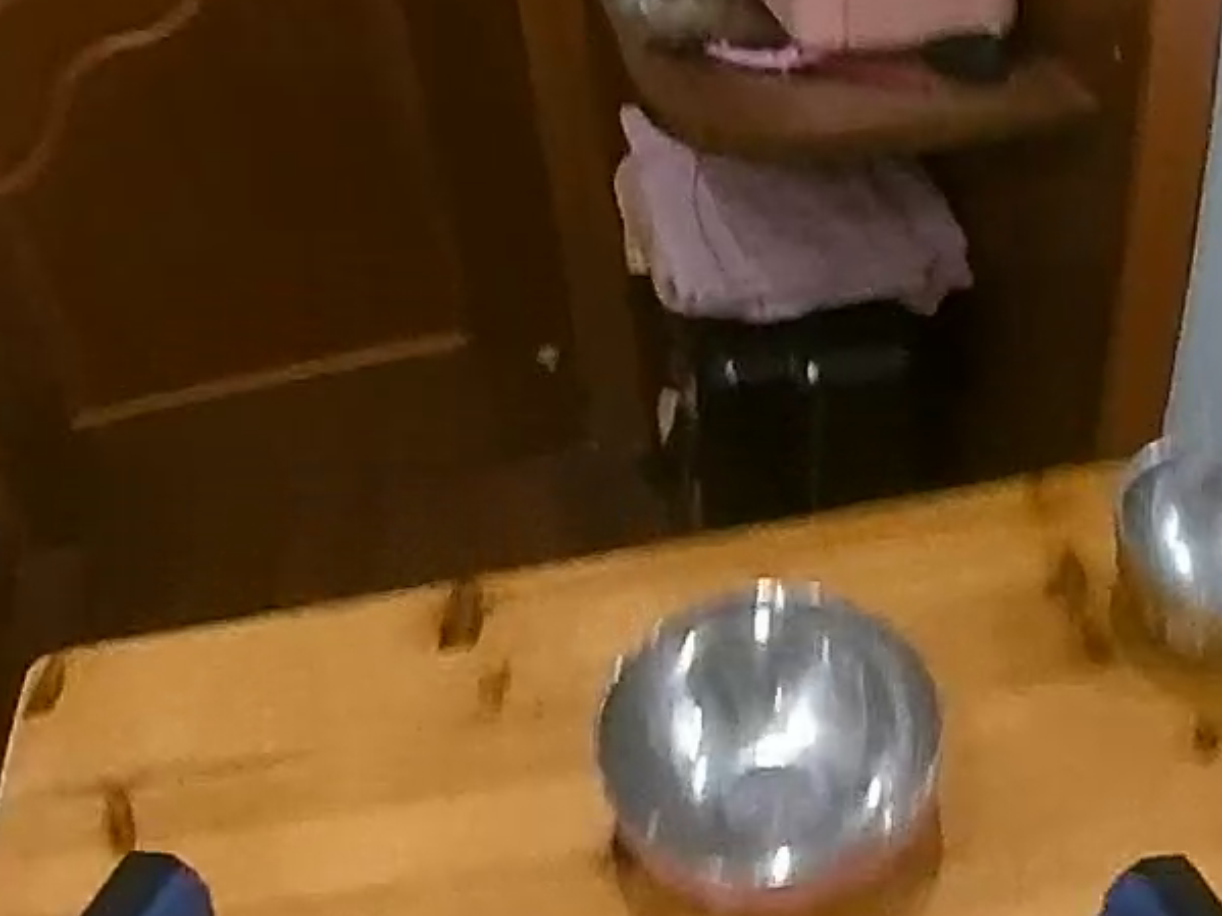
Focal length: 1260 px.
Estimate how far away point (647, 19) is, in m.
0.952
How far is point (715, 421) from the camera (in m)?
1.164
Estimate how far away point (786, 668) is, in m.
0.460
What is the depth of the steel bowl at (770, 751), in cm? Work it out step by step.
Actual span ~ 12.0 cm
Edges: (610, 802), (935, 694)
Span in pixels = sqrt((935 - 610)**2 + (802 - 694)**2) = 342 px
Distance from the camera = focal length * actual span / span in pixels = 1260 * 12.0 / 342 = 44.2 cm
